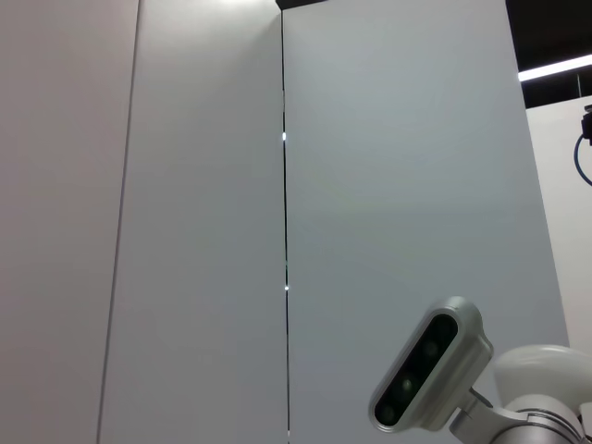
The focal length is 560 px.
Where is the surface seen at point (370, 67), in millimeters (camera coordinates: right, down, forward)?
(144, -281, 1015)

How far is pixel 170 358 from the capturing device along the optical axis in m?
0.627

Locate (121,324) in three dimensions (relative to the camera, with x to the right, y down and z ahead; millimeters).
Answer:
(-169, 100, 568)

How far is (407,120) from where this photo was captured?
95.7cm

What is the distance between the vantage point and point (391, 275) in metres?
0.883

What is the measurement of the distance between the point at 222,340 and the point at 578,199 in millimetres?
1823

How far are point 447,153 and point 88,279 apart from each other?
23.95 inches

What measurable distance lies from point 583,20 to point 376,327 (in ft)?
10.517

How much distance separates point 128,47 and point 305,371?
534 mm

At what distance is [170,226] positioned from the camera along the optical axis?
0.672 metres

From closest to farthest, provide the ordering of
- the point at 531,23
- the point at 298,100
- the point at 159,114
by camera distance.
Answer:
the point at 159,114
the point at 298,100
the point at 531,23

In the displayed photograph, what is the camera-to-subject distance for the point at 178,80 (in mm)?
746

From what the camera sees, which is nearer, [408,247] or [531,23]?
[408,247]

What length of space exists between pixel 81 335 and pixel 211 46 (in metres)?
0.499

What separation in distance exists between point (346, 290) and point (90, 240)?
463 mm

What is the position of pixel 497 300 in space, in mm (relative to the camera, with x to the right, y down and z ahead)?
(299, 109, 819)

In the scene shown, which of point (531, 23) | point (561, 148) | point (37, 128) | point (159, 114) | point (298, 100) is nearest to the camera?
point (37, 128)

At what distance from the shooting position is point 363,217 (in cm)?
93.1

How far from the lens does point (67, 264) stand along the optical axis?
1.688 ft

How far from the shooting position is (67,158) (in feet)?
1.769

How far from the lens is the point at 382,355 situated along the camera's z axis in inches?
33.48

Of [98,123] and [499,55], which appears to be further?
[499,55]
